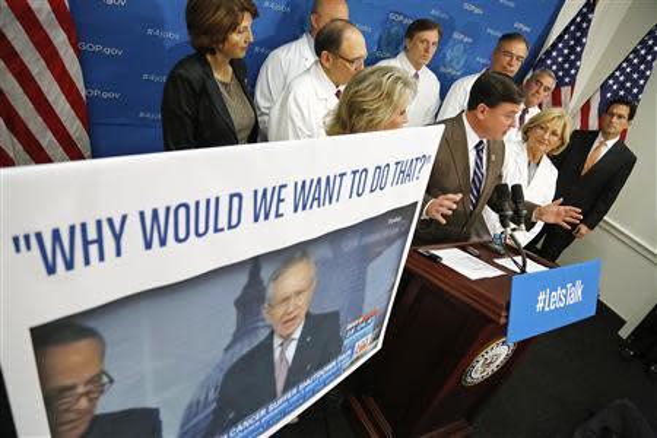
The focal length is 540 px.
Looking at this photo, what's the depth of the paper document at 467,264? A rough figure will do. 8 feet
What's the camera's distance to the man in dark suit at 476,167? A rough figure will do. 9 feet
